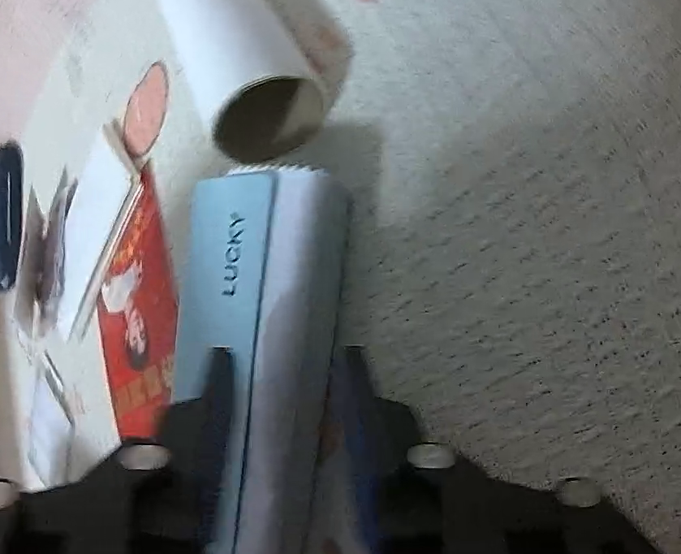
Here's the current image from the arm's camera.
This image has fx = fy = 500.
depth of the spot at column 99, row 297 - 0.29 m
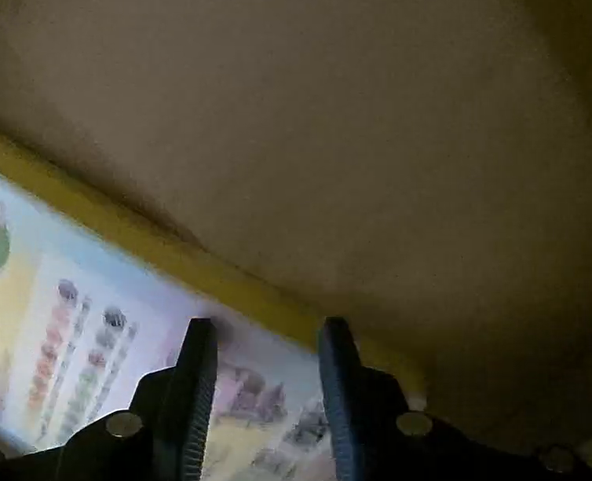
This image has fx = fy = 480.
depth of the spot at column 257, row 53 - 0.10 m
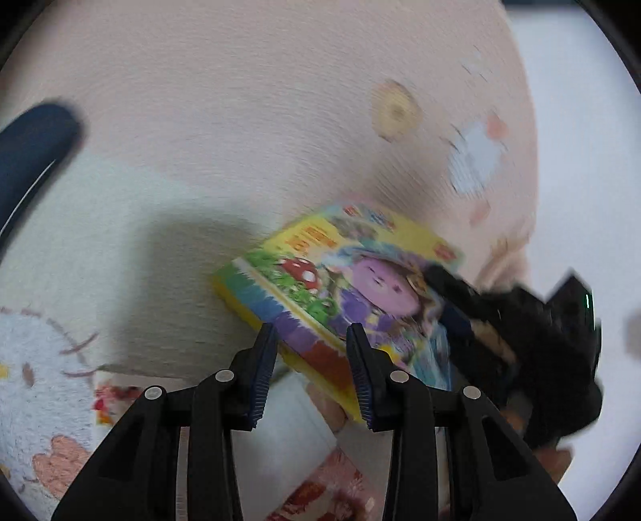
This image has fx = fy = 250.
depth of the spot at column 473, row 232 - 0.42 m
